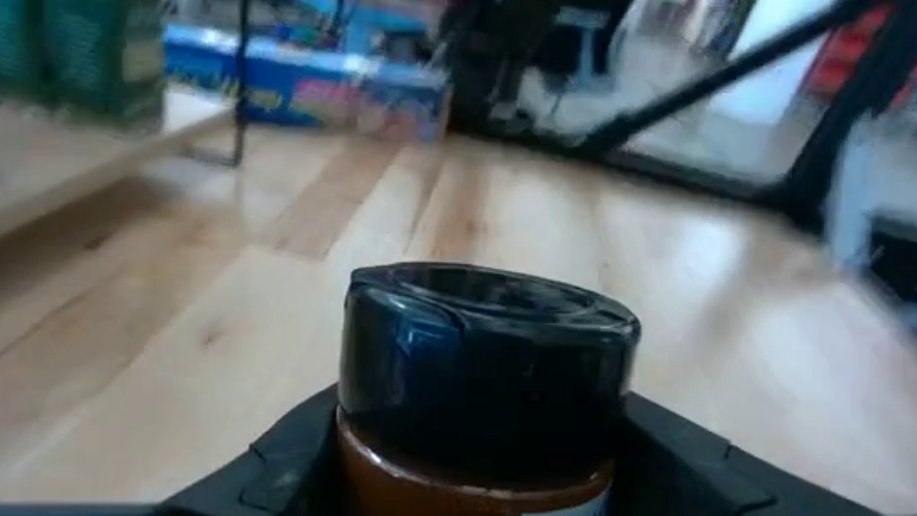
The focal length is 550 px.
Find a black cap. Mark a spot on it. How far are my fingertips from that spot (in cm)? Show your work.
Where the fingertips would meet: pixel (465, 404), depth ≈ 11.0 cm
Black cap: pixel (488, 361), depth ≈ 6.6 cm
Forward = object depth - fingertip depth = 6.6 - 11.0 = -4.4 cm
Right of the fingertips ≈ -0.1 cm
Down from the fingertips ≈ -1.3 cm
Straight-line distance = sqrt(forward^2 + right^2 + down^2) = sqrt((-4.4)^2 + (-0.1)^2 + (-1.3)^2) = 4.6 cm
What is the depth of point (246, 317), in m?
0.268
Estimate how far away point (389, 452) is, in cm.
7.2
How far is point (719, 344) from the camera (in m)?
0.338
